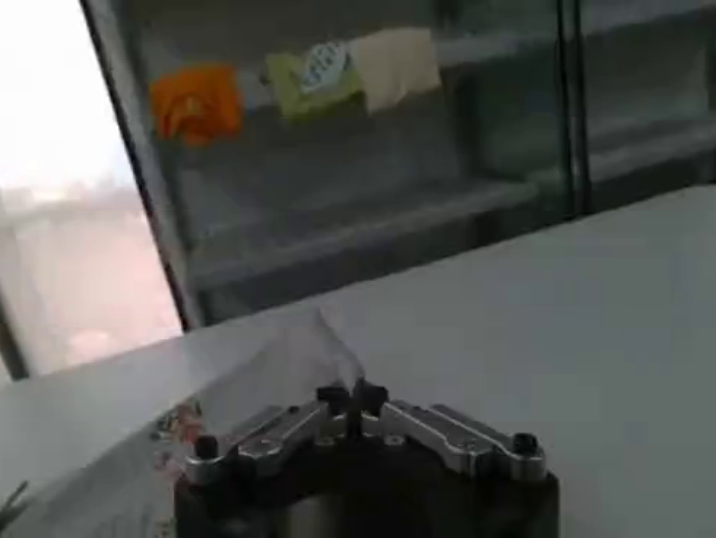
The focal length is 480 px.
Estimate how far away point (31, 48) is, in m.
1.420
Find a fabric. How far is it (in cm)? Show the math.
Position in the image: (393, 54)
Edge pixels: (386, 30), (407, 95)
Apparent size = sqrt((407 - 386)**2 + (95 - 30)**2) = 68 px
Real size ~ 15.0 cm
Distance from the camera = focal length * real size / apparent size = 480 * 15.0 / 68 = 105.9 cm
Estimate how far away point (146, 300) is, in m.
1.662
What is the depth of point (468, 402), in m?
0.334
